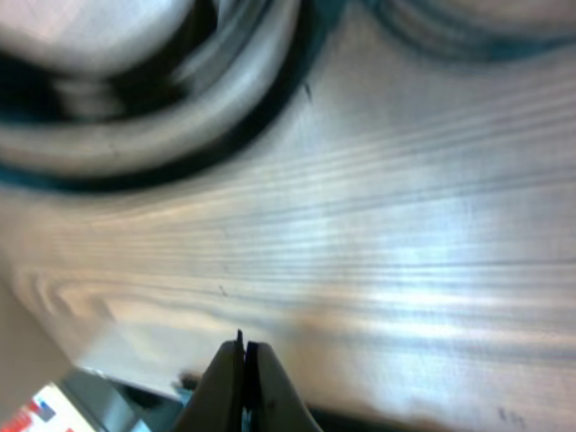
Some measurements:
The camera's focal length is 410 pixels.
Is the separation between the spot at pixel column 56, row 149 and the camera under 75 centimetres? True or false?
True
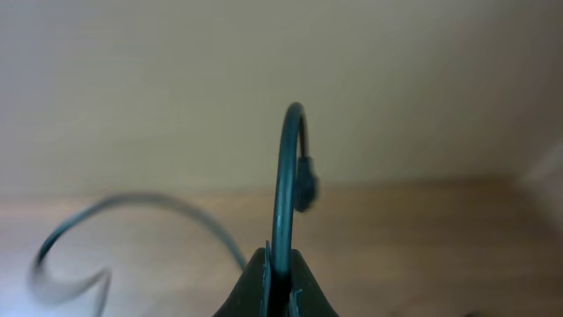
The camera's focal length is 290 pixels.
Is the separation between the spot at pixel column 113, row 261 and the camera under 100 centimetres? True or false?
True
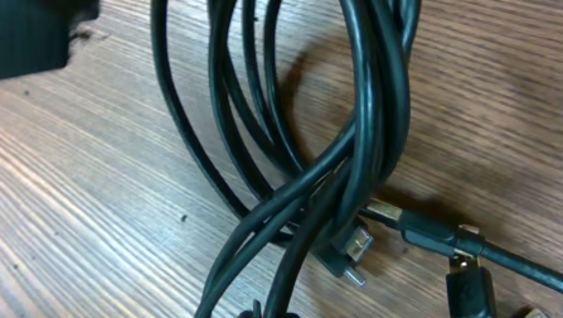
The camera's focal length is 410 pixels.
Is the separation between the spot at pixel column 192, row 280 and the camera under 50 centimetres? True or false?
True
